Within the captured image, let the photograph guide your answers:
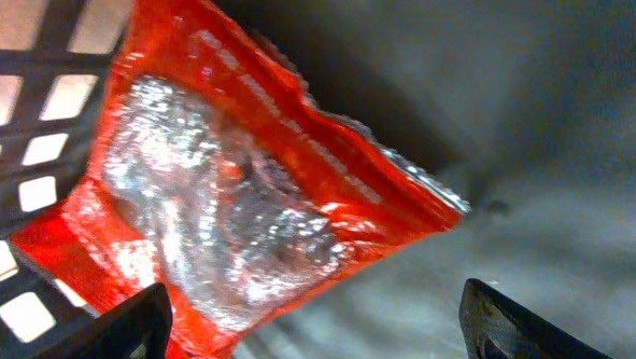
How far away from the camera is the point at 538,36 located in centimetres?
8.3

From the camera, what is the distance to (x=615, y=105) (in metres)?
0.082

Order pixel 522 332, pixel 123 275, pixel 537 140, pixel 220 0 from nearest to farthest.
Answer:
pixel 522 332 < pixel 537 140 < pixel 220 0 < pixel 123 275

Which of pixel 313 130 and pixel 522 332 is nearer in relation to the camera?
pixel 522 332

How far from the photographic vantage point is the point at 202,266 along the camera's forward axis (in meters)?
0.121

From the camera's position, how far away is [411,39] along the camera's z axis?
0.096 meters

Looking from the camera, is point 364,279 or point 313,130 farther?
point 364,279

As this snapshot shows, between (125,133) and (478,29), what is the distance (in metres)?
0.114

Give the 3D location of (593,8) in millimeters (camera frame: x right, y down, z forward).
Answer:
(62, -39, 77)

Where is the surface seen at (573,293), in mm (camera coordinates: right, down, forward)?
(74, 33, 100)

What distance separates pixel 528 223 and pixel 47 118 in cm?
16.8

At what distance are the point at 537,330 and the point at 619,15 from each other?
2.78 inches

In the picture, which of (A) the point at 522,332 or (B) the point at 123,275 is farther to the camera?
(B) the point at 123,275

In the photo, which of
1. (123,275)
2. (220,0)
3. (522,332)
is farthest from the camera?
(123,275)

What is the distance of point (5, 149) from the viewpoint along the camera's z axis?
129mm

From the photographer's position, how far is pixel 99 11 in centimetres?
10.7

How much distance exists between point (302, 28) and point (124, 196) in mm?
90

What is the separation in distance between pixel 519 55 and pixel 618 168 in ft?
0.122

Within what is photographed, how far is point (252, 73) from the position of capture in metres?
0.097

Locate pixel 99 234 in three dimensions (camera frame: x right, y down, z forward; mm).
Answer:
(-93, 23, 148)

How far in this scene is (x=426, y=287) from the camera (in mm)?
121

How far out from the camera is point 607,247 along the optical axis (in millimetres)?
93

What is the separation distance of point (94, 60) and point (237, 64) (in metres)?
0.061
